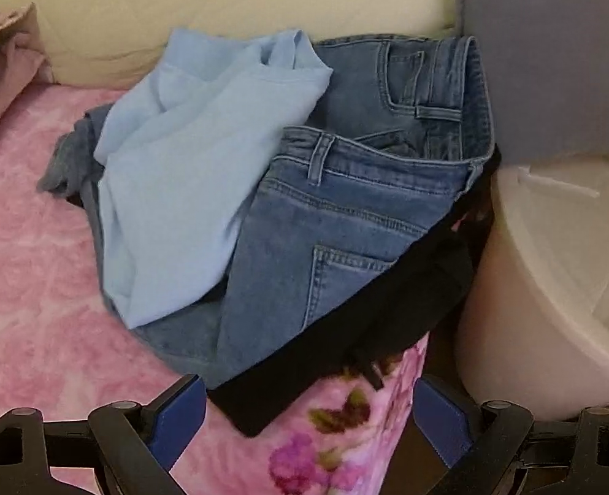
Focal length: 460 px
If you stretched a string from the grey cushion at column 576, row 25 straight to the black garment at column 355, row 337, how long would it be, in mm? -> 419 millimetres
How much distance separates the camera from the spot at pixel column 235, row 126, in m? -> 0.458 metres
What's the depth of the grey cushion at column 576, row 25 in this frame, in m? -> 0.395 metres
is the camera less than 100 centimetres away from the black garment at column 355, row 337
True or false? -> true
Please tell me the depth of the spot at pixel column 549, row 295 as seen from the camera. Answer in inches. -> 17.7 inches
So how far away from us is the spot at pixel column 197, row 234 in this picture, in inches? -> 16.8 inches
